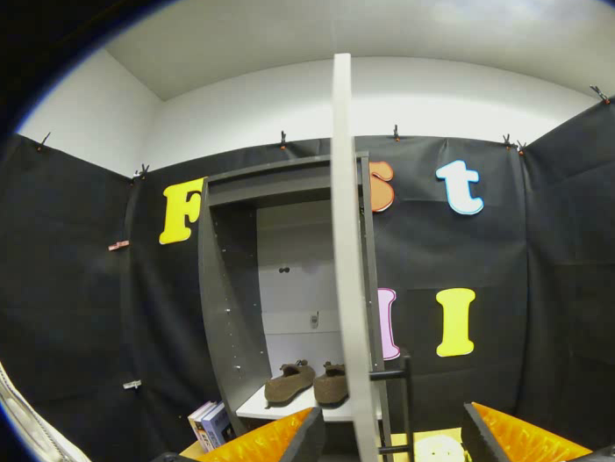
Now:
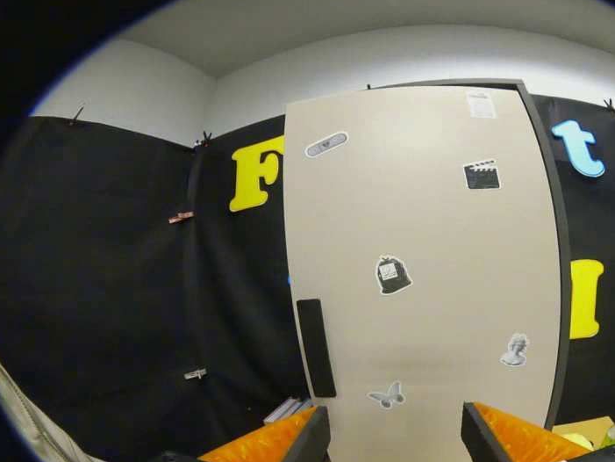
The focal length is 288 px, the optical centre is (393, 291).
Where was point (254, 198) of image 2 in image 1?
[180, 233]
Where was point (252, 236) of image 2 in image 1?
[176, 265]
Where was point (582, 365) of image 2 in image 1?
[462, 379]
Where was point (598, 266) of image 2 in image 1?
[470, 293]
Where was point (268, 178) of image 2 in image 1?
[192, 216]
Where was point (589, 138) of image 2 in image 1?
[474, 177]
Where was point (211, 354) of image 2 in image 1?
[144, 367]
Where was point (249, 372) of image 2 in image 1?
[175, 384]
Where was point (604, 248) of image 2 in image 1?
[477, 277]
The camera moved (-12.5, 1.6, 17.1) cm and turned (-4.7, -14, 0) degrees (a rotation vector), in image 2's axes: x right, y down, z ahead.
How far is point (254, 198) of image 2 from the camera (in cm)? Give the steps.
Same point in image 1: (180, 233)
Lens distortion: too large to triangulate
Depth ≈ 80.2 cm
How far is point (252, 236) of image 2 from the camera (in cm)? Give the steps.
Same point in image 1: (176, 265)
Lens distortion: too large to triangulate
Depth ≈ 82.2 cm
